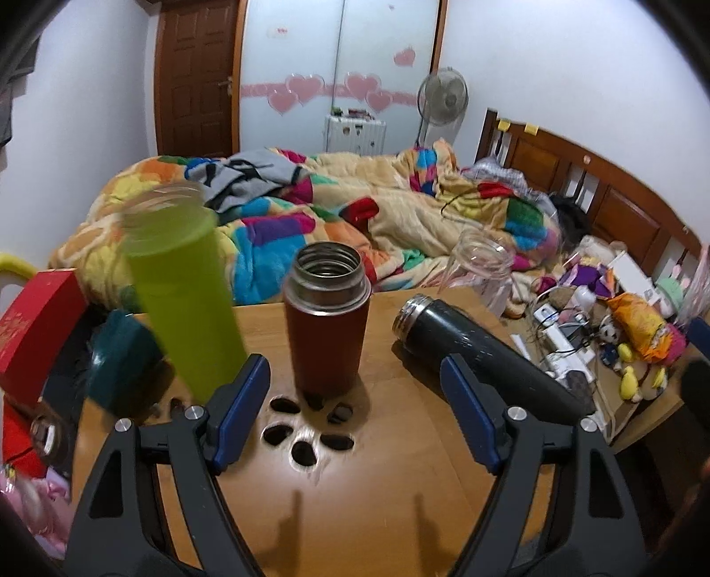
(1) Which horizontal direction in the image must a gripper holding the red-brown steel cup at [326, 320] go to deliver it to the tall green cup at [182, 293], right or left?
A. right
B. left
Solution: B
(2) Moving from the tall green cup at [182, 293] to the red-brown steel cup at [326, 320], does the horizontal pixel coordinate increase?
A. no
B. yes
Solution: B
